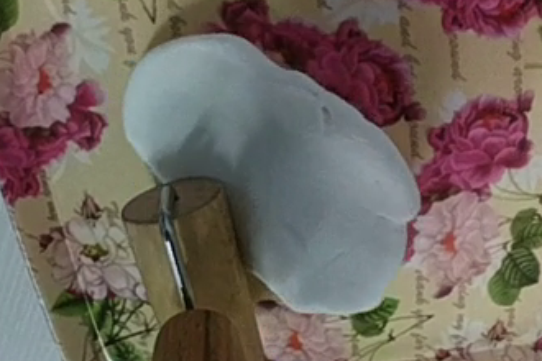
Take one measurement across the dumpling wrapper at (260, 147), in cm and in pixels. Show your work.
True size ≈ 9.6 cm
Endpoints: (157, 46), (394, 278)
Apparent size = √((394 - 157)² + (278 - 46)²) = 332 px
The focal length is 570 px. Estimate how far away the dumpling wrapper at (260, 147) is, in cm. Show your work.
Distance = focal length × true size / apparent size = 570 × 9.6 / 332 = 16.5 cm
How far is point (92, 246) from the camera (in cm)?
19.6
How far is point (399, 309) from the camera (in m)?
0.191
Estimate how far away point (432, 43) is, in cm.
15.4
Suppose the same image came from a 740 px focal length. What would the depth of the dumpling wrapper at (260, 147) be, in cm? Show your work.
Distance = focal length × true size / apparent size = 740 × 9.6 / 332 = 21.4 cm
